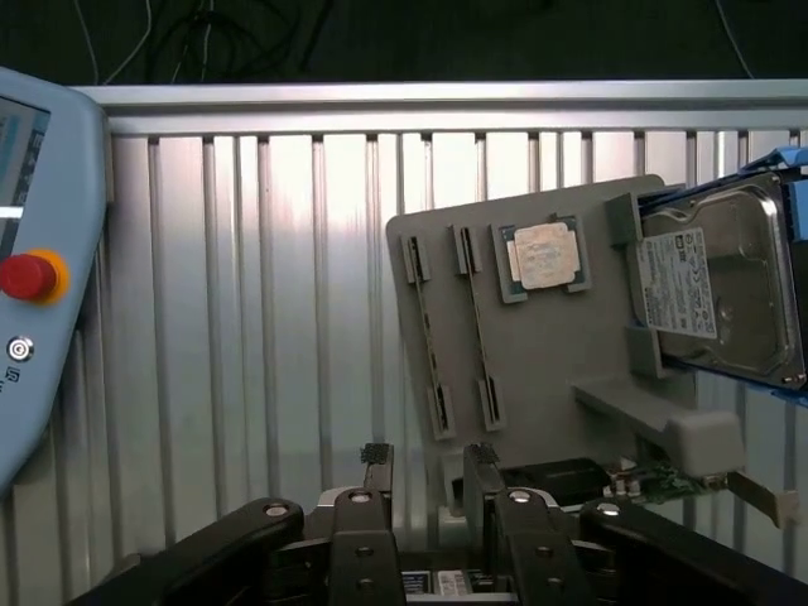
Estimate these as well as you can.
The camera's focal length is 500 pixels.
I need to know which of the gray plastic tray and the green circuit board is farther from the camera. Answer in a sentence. Of the gray plastic tray and the green circuit board, the camera is farther from the gray plastic tray.
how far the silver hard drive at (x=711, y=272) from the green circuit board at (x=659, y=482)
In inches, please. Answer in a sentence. Between the silver hard drive at (x=711, y=272) and the green circuit board at (x=659, y=482), the distance is 5.4 inches.
